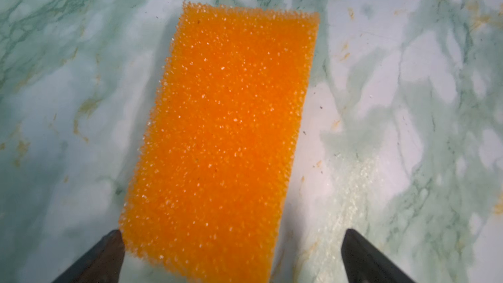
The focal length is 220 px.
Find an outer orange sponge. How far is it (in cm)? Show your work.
Pixel: (203, 211)
Edge pixels: (145, 135), (291, 164)
Apparent span = √((291 − 145)² + (164 − 135)²) = 149 px
Real span ≈ 7.1 cm
Distance from the camera = focal length × real span ÷ apparent span = 220 × 7.1 ÷ 149 = 10.5 cm
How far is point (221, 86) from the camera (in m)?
0.107
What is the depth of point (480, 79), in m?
0.142
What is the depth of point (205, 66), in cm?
11.0
